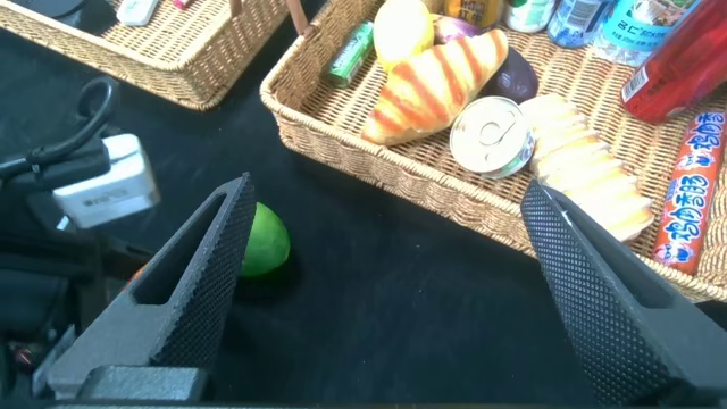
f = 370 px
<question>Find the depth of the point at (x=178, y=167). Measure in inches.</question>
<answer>15.3 in.</answer>
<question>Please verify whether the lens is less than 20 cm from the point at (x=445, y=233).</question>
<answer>No.</answer>
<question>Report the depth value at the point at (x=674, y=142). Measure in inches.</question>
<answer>13.7 in.</answer>
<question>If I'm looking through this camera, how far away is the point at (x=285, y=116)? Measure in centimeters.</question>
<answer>32.9 cm.</answer>
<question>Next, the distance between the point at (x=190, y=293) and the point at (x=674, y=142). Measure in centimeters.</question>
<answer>43.7 cm.</answer>
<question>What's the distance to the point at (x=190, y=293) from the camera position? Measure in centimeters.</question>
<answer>8.2 cm.</answer>
